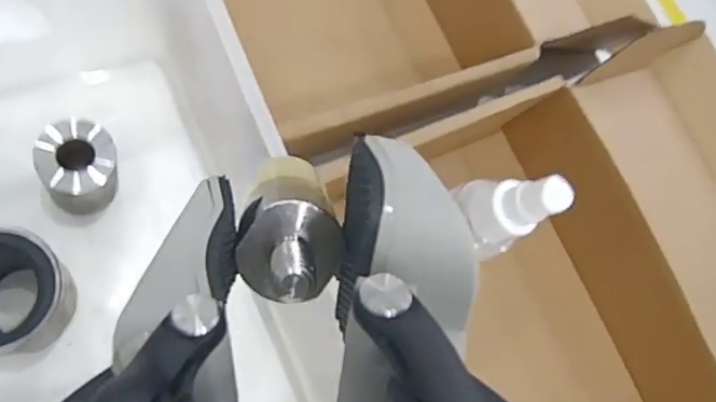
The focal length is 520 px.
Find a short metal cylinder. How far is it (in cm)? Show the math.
Pixel: (74, 154)
Edge pixels: (35, 168), (117, 164)
Apparent span = √((117 − 35)² + (168 − 164)²) = 82 px
True span ≈ 3.7 cm
Depth = focal length × true span / apparent span = 520 × 3.7 / 82 = 23.5 cm
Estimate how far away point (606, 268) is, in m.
0.36
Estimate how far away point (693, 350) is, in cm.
32.0
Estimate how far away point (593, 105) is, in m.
0.35
